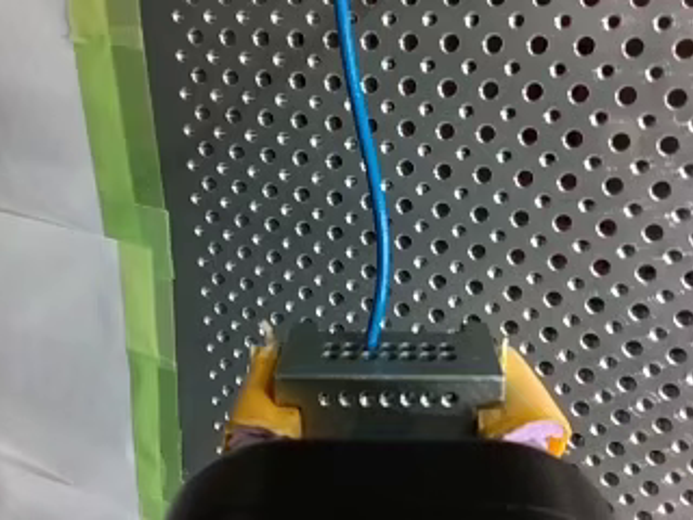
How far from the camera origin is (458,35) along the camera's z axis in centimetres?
30.2

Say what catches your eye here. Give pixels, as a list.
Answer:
- blue cable [377,196]
- connector [388,365]

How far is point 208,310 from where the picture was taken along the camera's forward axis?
41.7cm

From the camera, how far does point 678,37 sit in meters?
0.27

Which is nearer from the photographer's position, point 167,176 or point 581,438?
point 581,438

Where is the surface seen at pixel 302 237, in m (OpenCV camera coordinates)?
(-0.025, -0.013, 0.371)

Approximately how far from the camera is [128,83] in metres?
0.39

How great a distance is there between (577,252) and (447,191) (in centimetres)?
7.0

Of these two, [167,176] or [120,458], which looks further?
[120,458]

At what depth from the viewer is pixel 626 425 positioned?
331 mm

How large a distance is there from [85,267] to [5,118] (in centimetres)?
10.7

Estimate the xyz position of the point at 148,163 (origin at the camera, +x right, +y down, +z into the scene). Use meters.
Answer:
(-0.118, -0.057, 0.398)

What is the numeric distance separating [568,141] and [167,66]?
220mm

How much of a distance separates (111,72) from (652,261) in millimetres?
311

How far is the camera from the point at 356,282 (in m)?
0.37

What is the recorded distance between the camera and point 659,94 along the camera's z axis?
0.904ft

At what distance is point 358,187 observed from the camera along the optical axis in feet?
1.14

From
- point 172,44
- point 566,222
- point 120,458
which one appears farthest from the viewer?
point 120,458
